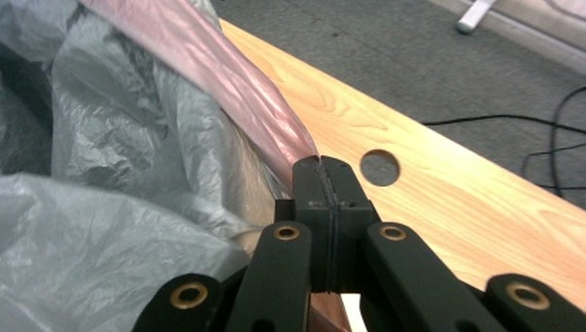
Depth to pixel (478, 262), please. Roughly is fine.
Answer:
Roughly 0.3 meters
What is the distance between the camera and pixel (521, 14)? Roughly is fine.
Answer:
Roughly 1.4 meters
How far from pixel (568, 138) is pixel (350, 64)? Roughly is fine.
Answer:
Roughly 0.9 meters
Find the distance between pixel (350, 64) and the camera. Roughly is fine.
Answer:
Roughly 1.2 meters
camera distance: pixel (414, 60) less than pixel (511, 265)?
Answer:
No
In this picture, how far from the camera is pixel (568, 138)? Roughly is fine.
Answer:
Roughly 1.1 meters
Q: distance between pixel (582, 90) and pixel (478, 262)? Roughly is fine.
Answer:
Roughly 1.4 meters
